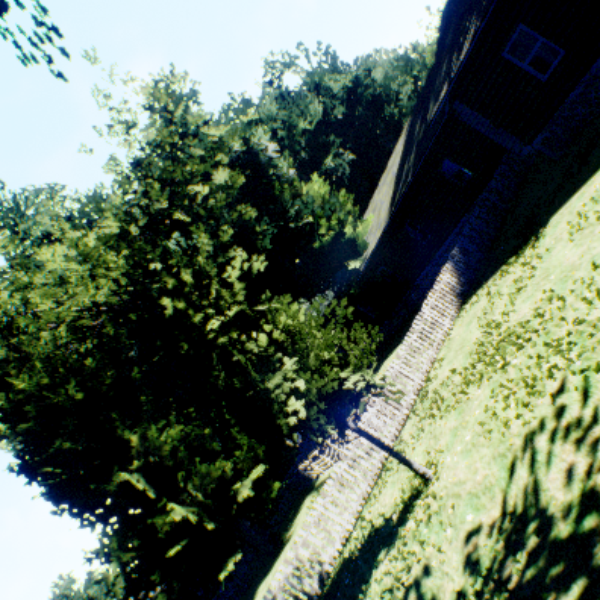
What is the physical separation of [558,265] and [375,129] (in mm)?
36600

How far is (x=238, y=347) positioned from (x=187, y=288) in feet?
4.84

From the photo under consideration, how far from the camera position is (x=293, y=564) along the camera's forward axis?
12256 millimetres

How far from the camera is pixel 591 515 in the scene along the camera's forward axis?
4632 mm

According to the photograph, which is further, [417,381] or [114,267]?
[114,267]

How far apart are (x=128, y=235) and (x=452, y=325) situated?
762 inches

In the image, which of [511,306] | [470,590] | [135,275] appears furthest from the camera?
[135,275]

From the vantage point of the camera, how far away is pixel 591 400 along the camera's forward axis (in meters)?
5.88

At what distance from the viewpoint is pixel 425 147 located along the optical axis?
22527mm

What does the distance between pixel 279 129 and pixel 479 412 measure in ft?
117

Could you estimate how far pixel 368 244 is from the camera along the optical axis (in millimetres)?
30707

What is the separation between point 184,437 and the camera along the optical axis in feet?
83.0

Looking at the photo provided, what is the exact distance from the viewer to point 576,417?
19.6 feet

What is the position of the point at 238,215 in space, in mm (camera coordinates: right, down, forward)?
(-3292, -4649, 28087)

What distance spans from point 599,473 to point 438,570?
3.61 m

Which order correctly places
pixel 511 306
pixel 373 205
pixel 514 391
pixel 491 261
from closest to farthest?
pixel 514 391, pixel 511 306, pixel 491 261, pixel 373 205

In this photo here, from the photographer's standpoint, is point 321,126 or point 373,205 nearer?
point 373,205

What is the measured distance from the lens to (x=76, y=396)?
24.7 meters

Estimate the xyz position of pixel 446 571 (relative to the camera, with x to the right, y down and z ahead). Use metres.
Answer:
(2.29, 4.26, 7.13)

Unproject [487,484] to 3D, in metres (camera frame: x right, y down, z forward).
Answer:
(3.01, 2.95, 7.33)

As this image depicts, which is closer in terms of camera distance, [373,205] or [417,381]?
[417,381]

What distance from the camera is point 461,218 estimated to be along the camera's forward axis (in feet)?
84.1

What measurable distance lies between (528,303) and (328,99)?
34727mm
